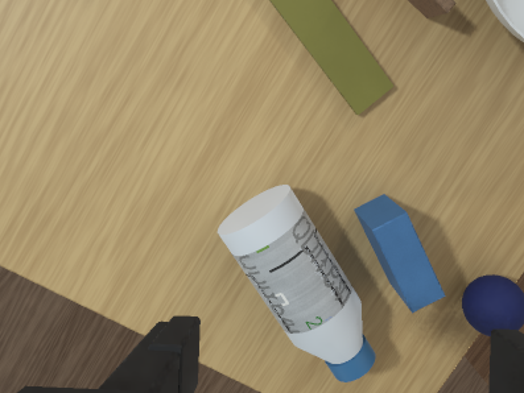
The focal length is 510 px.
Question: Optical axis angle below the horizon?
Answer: 75 deg.

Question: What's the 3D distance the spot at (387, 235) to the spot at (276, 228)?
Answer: 2.5 inches.

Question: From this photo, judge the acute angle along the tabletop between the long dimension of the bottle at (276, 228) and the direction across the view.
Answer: 58 deg.

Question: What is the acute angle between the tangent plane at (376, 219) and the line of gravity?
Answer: 1 deg.

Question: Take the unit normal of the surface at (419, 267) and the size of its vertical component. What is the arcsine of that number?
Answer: 90 deg.

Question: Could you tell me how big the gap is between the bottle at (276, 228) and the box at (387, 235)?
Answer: 0.9 inches.

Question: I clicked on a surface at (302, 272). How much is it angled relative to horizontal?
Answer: 15 deg.

